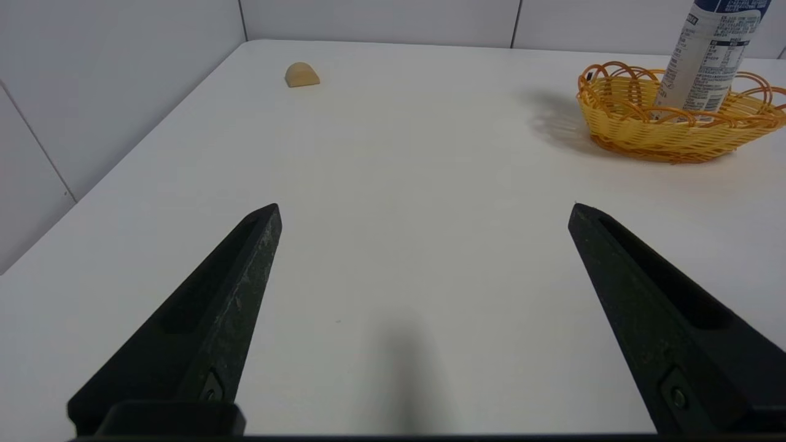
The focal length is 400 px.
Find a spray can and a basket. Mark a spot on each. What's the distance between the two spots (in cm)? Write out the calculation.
Spray can: at (706, 58), depth ≈ 31.4 cm
Basket: at (650, 132), depth ≈ 32.8 cm
Offset in the image plane ≈ 6.7 cm
Depth offset = 32.8 − 31.4 = 1.4 cm
Total distance = √(offset in the image plane² + depth offset²) = √(6.7² + 1.4²) = 6.8 cm
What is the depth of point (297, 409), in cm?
18.0
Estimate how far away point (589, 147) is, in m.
0.366
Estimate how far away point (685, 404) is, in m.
0.074
